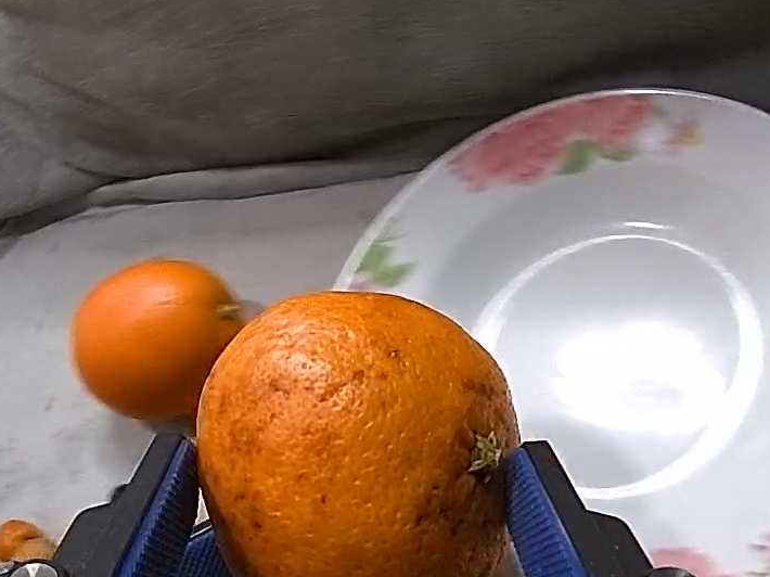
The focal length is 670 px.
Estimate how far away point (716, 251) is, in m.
0.189
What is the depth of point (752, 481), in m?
0.141
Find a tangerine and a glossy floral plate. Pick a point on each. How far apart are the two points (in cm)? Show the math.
Tangerine: at (355, 426), depth ≈ 10.2 cm
Glossy floral plate: at (687, 294), depth ≈ 18.9 cm
Offset in the image plane ≈ 10.7 cm
Depth offset = 18.9 − 10.2 = 8.7 cm
Straight-line distance = √(offset in the image plane² + depth offset²) = √(10.7² + 8.7²) = 13.8 cm
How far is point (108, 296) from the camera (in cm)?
25.0
